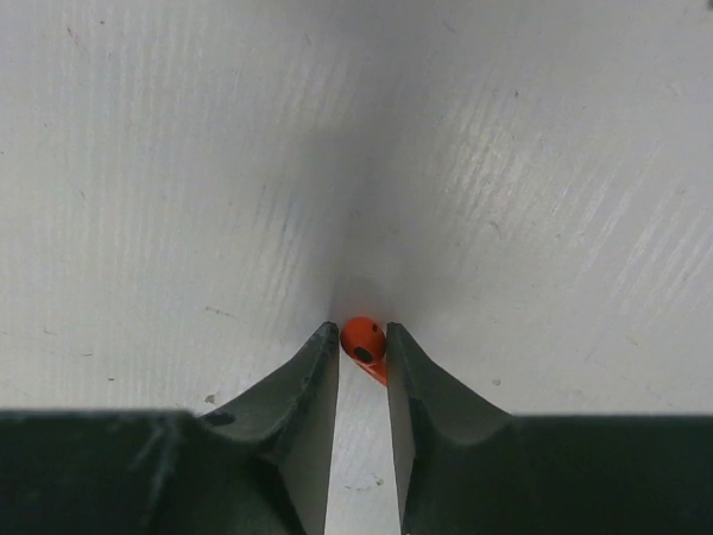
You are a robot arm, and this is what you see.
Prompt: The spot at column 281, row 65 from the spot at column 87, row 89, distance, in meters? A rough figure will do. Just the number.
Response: 0.05

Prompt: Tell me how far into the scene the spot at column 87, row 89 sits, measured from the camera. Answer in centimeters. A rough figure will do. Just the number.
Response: 13

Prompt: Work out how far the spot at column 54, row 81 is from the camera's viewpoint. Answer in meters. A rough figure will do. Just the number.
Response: 0.12

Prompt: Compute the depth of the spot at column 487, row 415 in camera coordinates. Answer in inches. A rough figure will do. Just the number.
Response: 3

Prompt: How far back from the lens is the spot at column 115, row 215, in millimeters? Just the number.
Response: 139

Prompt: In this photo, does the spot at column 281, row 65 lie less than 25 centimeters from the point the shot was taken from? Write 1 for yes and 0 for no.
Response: 1

